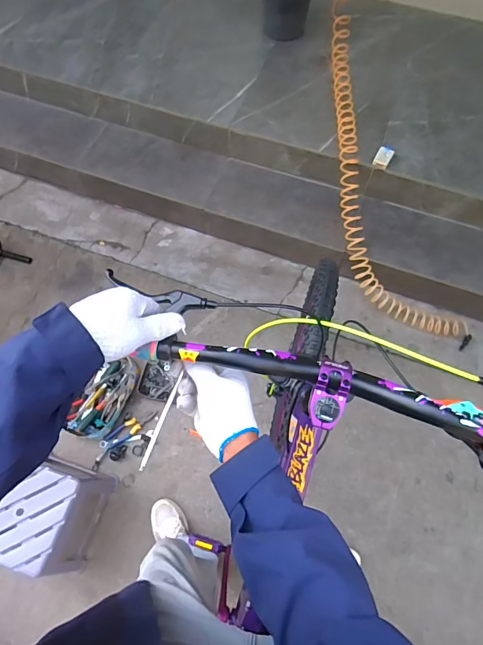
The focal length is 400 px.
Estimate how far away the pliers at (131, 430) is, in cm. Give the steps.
Edge pixels: (99, 444), (156, 414)
Physical span parallel to the image plane ≈ 22.3 cm
Span in the image = √((156 − 99)² + (444 − 414)²) = 64 px
Distance from the camera = focal length × physical span ÷ span in the image = 400 × 22.3 ÷ 64 = 139.4 cm
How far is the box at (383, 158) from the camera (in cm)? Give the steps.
Edge pixels: (388, 147), (377, 169)
Physical span parallel to the image plane ≈ 9.2 cm
Span in the image = √((388 − 377)² + (169 − 147)²) = 25 px
Distance from the camera = focal length × physical span ÷ span in the image = 400 × 9.2 ÷ 25 = 147.2 cm
